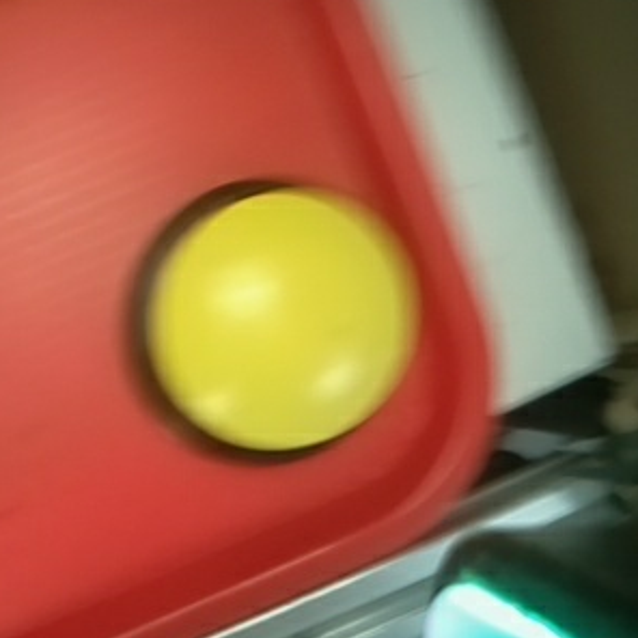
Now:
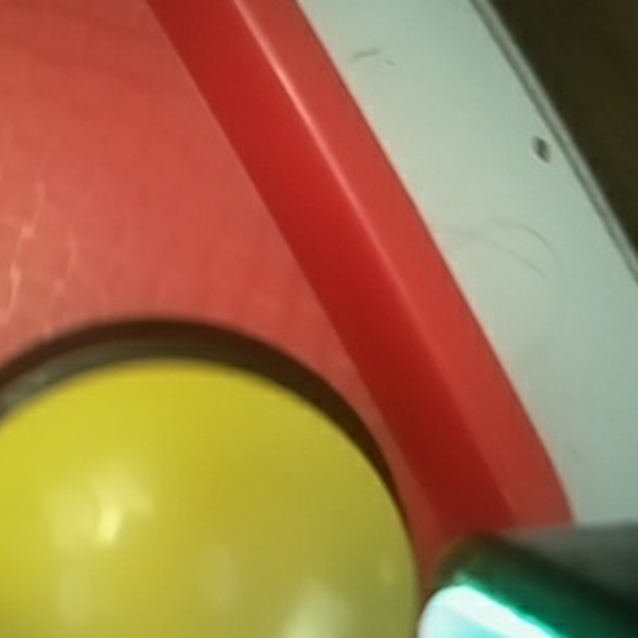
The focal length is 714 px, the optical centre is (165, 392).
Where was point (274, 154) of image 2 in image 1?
[364, 128]
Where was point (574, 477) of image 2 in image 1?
[502, 336]
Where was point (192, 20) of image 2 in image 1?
[331, 48]
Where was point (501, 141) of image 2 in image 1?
[490, 139]
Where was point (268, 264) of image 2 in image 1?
[350, 188]
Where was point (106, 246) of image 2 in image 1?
[264, 165]
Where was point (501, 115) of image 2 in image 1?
[493, 124]
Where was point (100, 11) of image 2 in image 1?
[278, 33]
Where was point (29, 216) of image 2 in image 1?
[225, 142]
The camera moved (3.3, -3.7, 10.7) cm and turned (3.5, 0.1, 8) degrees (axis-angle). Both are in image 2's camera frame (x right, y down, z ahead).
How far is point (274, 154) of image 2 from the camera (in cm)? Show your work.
In image 1: (364, 128)
Lens distortion: small
Without the rotation = (364, 128) rotated by (-3.5, -0.1, -8) degrees = (324, 152)
Disparity in x = 324 - 274 = 50 px
Pixels from centre = 324 - 165 = 159 px
Depth = (focal length · move right - pixels from centre · move ahead) / disparity = (714 · 3.3 - 159 · 10.7) / 50 = (2356.2 - 1701.3) / 50 = 654.9 / 50 = 13.1 cm
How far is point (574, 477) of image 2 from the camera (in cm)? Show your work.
In image 1: (502, 336)
Lens distortion: too large to triangulate
Depth by eye ≈ 13.7 cm
